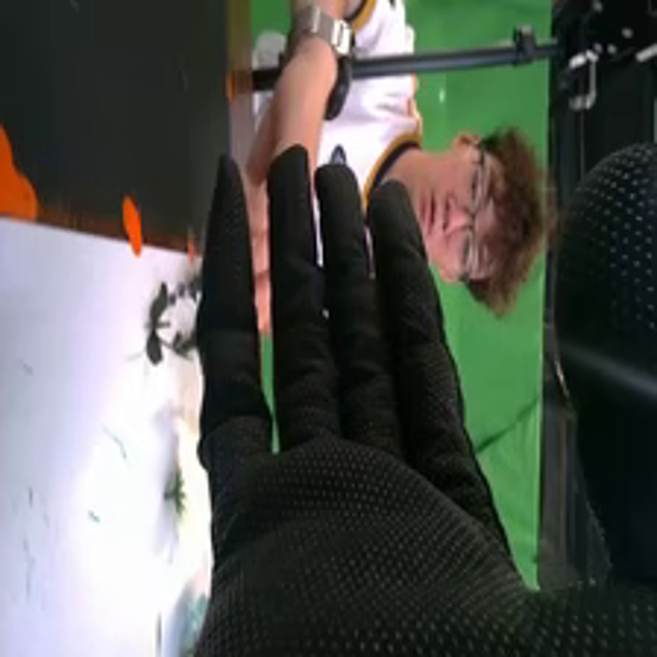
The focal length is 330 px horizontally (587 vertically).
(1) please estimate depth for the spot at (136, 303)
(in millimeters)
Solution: Approx. 224 millimeters
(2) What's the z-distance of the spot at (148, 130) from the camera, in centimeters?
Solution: Approx. 24.6 centimeters
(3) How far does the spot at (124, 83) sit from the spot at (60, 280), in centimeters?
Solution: Approx. 9.6 centimeters
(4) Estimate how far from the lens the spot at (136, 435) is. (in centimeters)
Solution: Approx. 21.9 centimeters
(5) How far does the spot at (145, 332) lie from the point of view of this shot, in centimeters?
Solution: Approx. 23.4 centimeters
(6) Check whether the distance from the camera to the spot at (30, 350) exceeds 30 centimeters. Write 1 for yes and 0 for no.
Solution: 0
